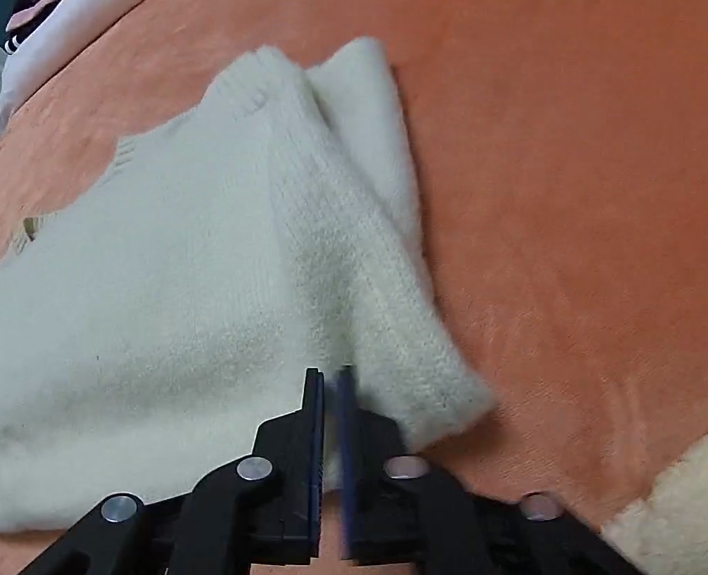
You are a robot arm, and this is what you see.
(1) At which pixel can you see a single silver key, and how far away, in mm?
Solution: There isn't a single silver key in this view.
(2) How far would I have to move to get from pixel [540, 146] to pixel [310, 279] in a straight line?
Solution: Best guess: 95mm.
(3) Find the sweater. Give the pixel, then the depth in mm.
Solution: [162, 295], 168mm
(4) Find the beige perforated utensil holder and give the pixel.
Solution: I can't spot any beige perforated utensil holder.
